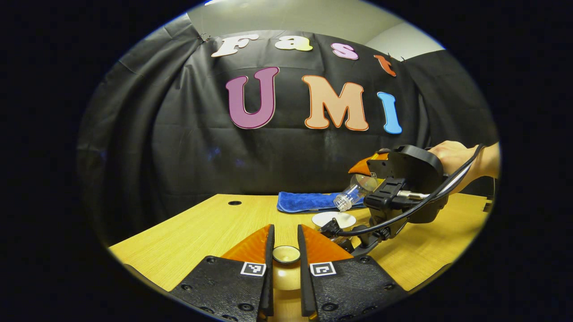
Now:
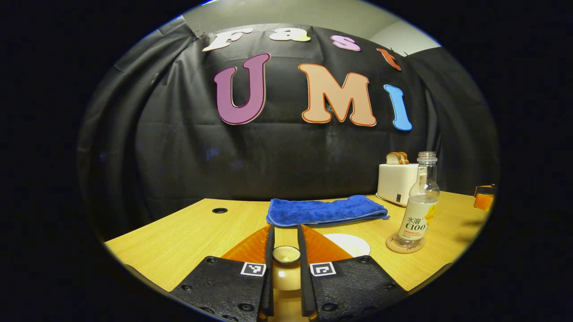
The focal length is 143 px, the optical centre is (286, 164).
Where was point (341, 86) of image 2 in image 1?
[338, 95]
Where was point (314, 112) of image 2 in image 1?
[315, 119]
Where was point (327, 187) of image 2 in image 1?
[325, 183]
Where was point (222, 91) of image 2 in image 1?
[234, 98]
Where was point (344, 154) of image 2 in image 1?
[340, 155]
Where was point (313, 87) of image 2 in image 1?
[314, 97]
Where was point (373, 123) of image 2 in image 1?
[365, 128]
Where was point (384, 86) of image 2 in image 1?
[377, 93]
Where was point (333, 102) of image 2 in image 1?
[331, 110]
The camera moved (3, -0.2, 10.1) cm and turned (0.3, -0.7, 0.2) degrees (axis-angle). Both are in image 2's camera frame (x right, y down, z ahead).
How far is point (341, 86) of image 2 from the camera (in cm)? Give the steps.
Match in image 1: (338, 95)
Lens distortion: too large to triangulate
Depth ≈ 50.1 cm
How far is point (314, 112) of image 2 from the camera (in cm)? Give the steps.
Match in image 1: (315, 119)
Lens distortion: too large to triangulate
Depth ≈ 50.1 cm
